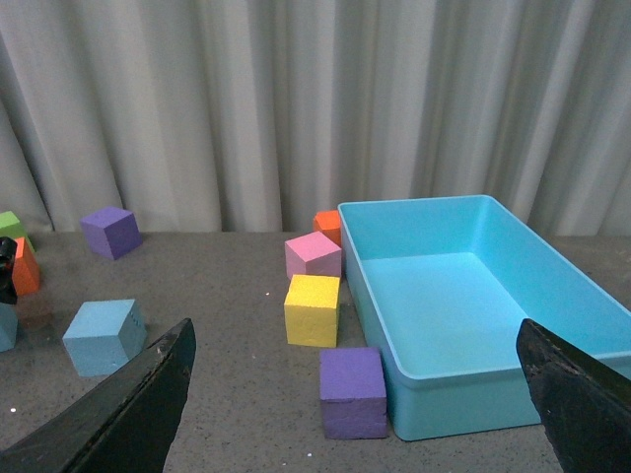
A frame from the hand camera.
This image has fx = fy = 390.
**Question:** Does reaching the block at (351, 373) mean moving the hand left or right?
**Answer:** right

**Question:** Looking through the gripper camera, what's the vertical distance between the gripper's aim line and the block at (351, 373)? [centimetres] Number only. Count down as positive.
**Answer:** 21.7

**Question:** In gripper-forward terms, how far away is the block at (351, 373) from the tips? [centimetres] Number only.
**Answer:** 17.6

